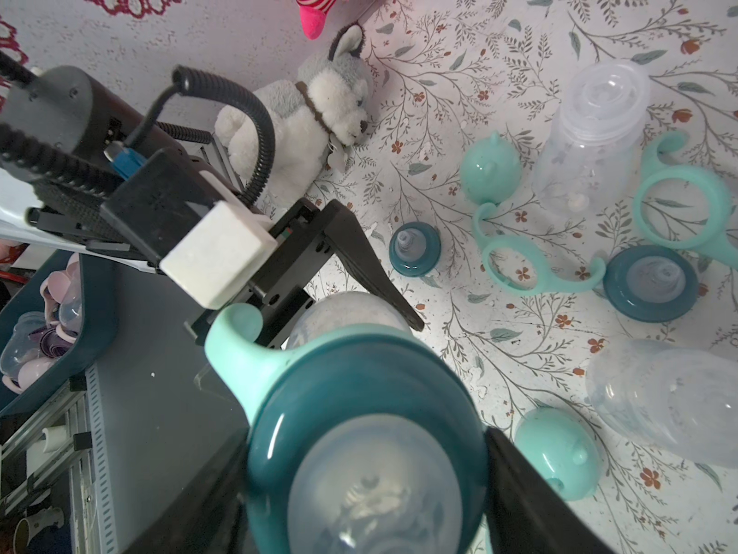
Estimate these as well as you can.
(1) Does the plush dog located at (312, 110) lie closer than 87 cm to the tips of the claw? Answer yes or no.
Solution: yes
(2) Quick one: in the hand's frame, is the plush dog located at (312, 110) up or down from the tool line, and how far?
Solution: up 8.2 cm
